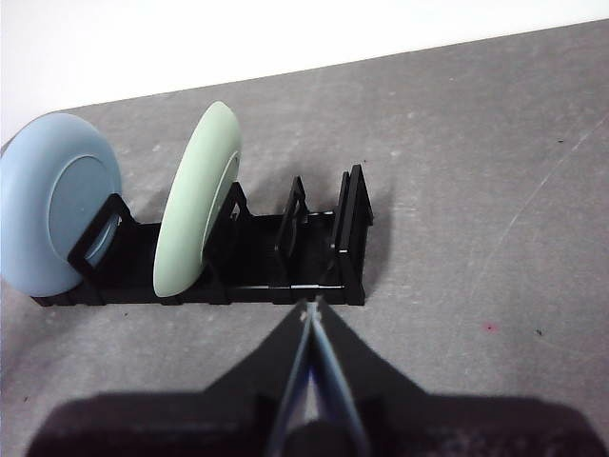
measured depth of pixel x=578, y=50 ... 60 centimeters.
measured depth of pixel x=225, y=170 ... 38 centimeters.
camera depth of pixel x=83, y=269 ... 47 centimeters.
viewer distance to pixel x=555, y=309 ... 36 centimeters.
